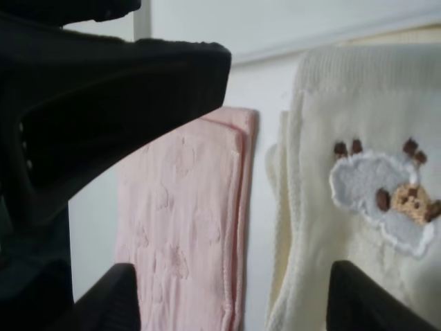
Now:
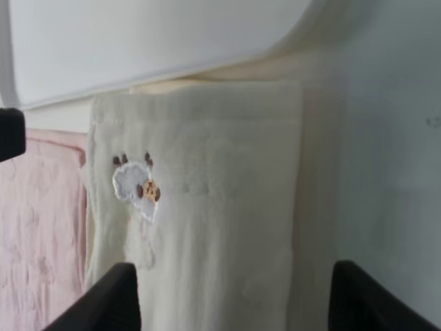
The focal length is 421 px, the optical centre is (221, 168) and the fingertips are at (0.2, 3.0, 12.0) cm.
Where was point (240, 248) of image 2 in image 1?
out of view
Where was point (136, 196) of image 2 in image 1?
[374, 206]
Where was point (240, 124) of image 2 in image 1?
out of view
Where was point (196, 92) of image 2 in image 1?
out of view
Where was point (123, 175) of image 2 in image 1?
[351, 171]
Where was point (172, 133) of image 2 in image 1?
out of view
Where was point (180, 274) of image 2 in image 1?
out of view
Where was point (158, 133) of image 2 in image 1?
[438, 109]
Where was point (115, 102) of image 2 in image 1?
[346, 59]
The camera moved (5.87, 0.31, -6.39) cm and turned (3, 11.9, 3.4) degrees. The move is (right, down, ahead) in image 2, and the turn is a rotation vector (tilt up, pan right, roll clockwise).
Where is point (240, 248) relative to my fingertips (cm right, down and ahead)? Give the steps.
Same point in image 1: out of view, so can't triangulate
Depth ≈ 16.8 cm
Right of the camera = (x - centre x) · depth / focal length = (240 - 221) · 16.8 / 421 = 0.8 cm
Down from the camera = (y - centre y) · depth / focal length = (248 - 168) · 16.8 / 421 = 3.2 cm
From the fingertips = (right, down, depth) - fingertips = (0.8, 3.2, 16.8) - (0.2, 3.0, 12.0) = (0.6, 0.2, 4.8) cm
Between the fingers? no
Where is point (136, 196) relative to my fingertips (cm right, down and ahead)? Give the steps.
Same point in image 1: (374, 206)
Lens distortion: small
Without the rotation = (374, 206) rotated by (-3, -11.9, -3.4) degrees = (284, 220)
Parallax in x = 284 - 136 = 148 px
Pixels from centre = 284 - 221 = 63 px
Depth = (focal length · move right - pixels from centre · move ahead) / parallax = (421 · 5.87 - 63 · (-6.39)) / 148 = (2471.27 - (-402.57)) / 148 = 2873.84 / 148 = 19.4 cm
Right of the camera = (x - centre x) · depth / focal length = (136 - 221) · 19.4 / 421 = -3.9 cm
Down from the camera = (y - centre y) · depth / focal length = (196 - 168) · 19.4 / 421 = 1.3 cm
From the fingertips = (right, down, depth) - fingertips = (-3.9, 1.3, 19.4) - (0.2, 3.0, 12.0) = (-4.1, -1.7, 7.4) cm
Between the fingers? no
